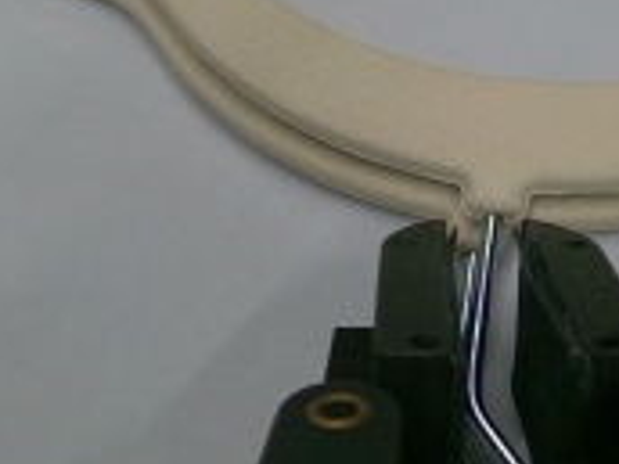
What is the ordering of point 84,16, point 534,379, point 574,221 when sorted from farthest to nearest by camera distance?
point 84,16
point 574,221
point 534,379

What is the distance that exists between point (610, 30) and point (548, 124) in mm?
28

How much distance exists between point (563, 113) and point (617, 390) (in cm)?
5.7

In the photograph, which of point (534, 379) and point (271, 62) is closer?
point (534, 379)

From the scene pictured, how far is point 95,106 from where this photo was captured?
0.447ft

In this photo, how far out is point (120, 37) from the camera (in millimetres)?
142

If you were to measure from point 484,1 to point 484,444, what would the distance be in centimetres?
8.2

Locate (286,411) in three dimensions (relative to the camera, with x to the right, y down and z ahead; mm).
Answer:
(-2, 16, 70)

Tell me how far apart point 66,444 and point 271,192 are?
47 millimetres

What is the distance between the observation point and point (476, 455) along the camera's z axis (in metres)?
0.087

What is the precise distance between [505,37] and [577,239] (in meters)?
0.056

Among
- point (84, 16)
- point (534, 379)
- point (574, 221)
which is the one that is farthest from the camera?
point (84, 16)

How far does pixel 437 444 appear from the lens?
2.94 inches

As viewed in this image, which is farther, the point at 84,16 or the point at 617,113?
the point at 84,16

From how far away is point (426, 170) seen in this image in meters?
0.116

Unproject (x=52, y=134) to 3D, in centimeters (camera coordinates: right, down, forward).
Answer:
(-4.2, -1.6, 13.5)

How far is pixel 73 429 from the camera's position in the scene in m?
0.112

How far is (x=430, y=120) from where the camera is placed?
11.9cm

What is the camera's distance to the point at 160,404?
112 mm

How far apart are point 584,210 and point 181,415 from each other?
0.215ft

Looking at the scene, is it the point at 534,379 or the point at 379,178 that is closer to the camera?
the point at 534,379

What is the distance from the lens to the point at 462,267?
97 mm

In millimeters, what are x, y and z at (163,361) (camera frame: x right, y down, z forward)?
(-20, 19, 115)
